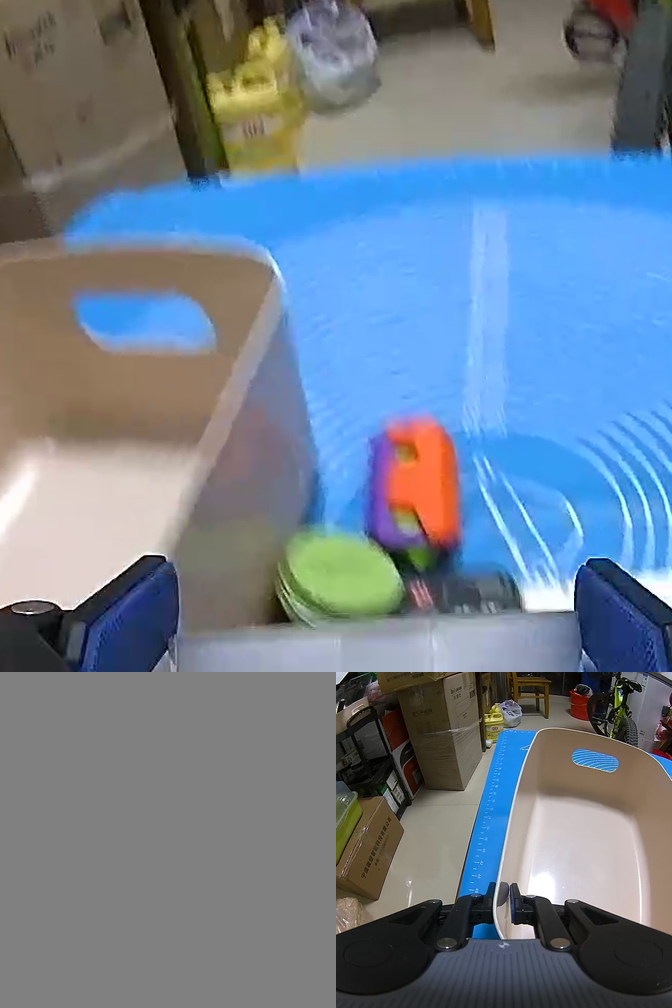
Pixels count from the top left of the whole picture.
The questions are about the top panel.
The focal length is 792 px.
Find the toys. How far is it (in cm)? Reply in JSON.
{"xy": [416, 486], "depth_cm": 34.5}
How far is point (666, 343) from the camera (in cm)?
41.2
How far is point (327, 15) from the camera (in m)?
1.72
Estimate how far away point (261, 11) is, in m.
1.72
